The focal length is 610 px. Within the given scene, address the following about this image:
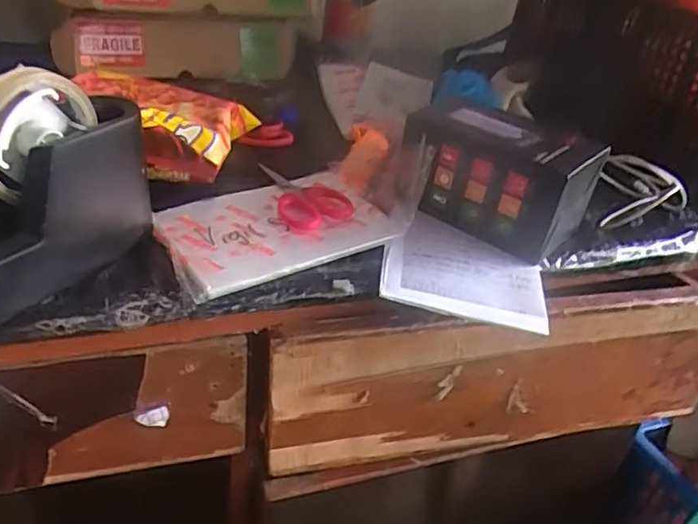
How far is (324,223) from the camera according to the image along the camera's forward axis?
0.499m

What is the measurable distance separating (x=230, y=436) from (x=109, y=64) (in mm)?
498

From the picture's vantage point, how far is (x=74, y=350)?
39.5 centimetres

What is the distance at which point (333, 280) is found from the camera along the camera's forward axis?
0.451 meters

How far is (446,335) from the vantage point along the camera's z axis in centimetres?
48.4

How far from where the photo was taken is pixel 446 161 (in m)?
0.529

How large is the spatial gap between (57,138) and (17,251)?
74 millimetres

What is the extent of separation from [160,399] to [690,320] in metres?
0.454

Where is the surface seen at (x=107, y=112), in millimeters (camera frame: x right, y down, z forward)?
(-170, -105, 416)

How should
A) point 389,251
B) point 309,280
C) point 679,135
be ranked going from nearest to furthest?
point 309,280 < point 389,251 < point 679,135

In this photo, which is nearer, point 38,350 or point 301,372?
point 38,350

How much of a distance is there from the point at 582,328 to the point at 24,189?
1.454ft

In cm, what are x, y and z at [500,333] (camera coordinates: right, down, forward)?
(12.1, 5.7, 49.8)

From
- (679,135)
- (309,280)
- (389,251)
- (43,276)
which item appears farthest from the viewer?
(679,135)

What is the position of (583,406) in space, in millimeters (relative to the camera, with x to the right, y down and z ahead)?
(209, 129, 561)

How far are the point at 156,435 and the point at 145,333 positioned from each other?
0.094 meters

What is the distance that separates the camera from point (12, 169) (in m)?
0.363

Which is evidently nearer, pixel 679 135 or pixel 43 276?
pixel 43 276

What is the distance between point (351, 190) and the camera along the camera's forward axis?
0.553 m

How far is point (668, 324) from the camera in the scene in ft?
1.808

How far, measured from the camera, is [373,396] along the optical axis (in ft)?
1.602

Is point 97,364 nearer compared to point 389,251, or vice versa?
point 97,364

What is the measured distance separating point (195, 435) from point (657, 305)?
0.400 m
